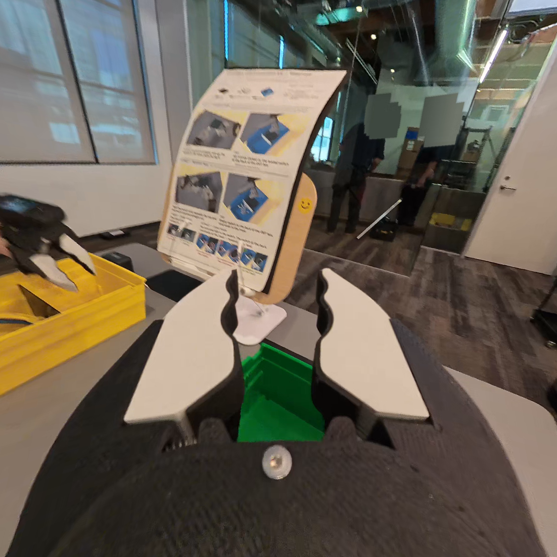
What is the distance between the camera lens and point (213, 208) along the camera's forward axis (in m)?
0.504

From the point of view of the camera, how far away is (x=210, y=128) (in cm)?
51.6

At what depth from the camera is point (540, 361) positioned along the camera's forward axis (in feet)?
5.348

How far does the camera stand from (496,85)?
302.7 cm

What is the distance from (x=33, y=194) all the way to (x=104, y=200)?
0.601 meters

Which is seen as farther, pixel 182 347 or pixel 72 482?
pixel 182 347

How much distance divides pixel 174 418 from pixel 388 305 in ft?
7.473

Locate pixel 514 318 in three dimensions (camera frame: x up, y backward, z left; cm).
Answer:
(-33.4, -209.1, -197.4)

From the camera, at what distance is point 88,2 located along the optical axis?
238.9cm

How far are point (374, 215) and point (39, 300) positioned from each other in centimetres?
432.9

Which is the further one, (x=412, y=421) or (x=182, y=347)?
(x=182, y=347)

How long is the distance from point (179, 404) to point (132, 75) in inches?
153.61

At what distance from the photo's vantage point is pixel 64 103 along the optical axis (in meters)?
2.424

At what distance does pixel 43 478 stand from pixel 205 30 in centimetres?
411.5

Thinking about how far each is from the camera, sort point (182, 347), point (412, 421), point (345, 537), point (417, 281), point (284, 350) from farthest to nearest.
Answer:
point (417, 281), point (284, 350), point (182, 347), point (412, 421), point (345, 537)

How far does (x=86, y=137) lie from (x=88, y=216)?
783 mm

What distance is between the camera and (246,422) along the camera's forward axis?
0.383m

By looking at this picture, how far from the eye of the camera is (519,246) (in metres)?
3.096

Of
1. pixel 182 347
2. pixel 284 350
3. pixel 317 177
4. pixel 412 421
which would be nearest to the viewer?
pixel 412 421

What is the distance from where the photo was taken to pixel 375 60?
4848mm

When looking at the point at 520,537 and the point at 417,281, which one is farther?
the point at 417,281

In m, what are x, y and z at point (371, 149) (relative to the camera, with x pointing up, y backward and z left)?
(1.855, -3.704, -1.353)

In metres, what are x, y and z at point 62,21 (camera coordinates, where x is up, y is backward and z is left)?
(2.225, -2.279, 1.867)
